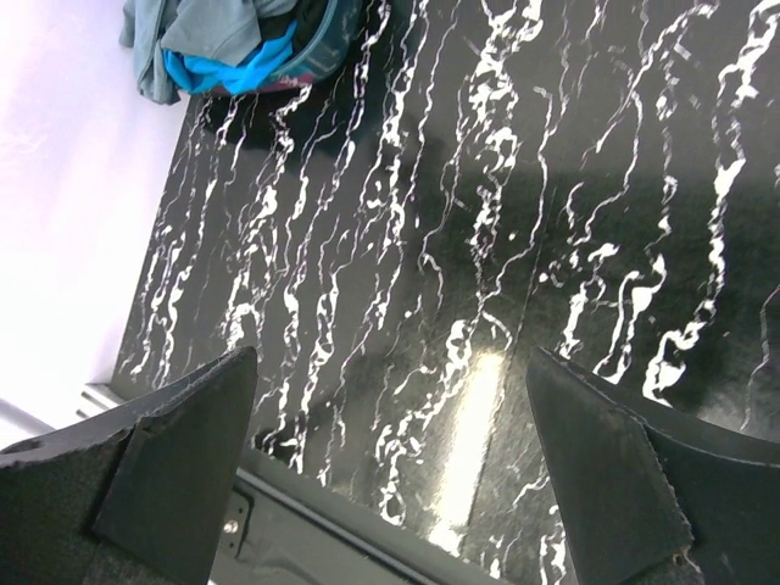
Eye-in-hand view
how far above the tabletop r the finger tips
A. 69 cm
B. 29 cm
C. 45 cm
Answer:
B
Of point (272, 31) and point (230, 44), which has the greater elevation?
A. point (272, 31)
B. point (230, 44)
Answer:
B
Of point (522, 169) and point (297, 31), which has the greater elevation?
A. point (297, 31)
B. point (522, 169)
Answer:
A
